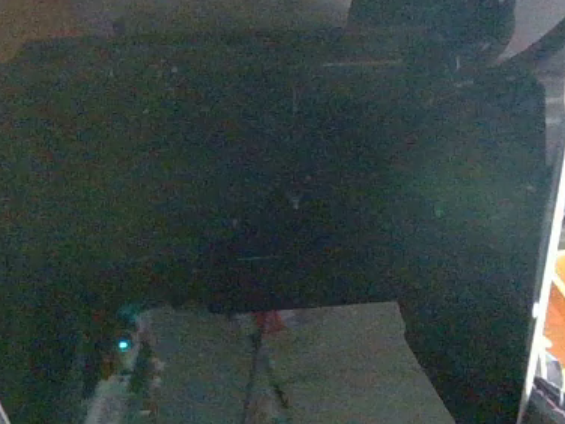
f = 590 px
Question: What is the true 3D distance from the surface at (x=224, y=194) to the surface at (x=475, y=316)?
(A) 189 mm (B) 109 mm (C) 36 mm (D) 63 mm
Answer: C

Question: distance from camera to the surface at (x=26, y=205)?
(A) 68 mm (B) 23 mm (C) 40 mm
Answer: A

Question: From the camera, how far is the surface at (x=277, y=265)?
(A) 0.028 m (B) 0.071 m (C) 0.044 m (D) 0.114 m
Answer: B

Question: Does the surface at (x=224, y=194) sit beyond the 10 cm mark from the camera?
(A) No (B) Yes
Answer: A

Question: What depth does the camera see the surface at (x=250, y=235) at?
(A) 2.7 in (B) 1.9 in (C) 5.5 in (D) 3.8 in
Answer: A

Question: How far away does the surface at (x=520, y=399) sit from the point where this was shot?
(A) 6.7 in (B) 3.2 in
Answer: B

